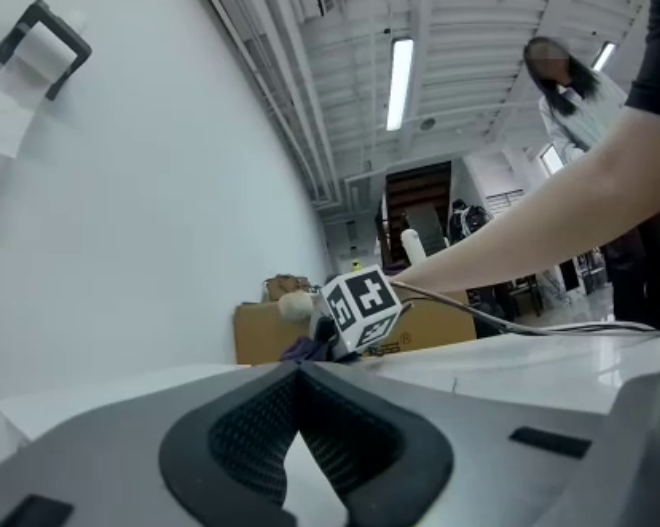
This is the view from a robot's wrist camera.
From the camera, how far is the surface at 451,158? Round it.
About 302cm from the camera.

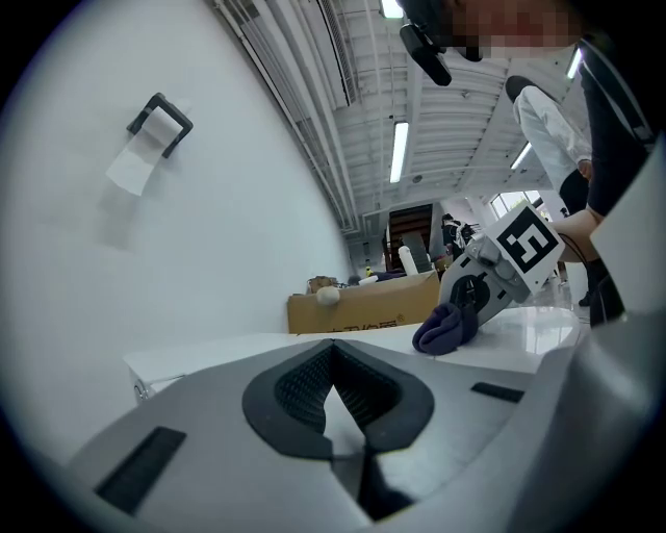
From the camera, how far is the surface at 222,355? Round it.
About 21cm from the camera.

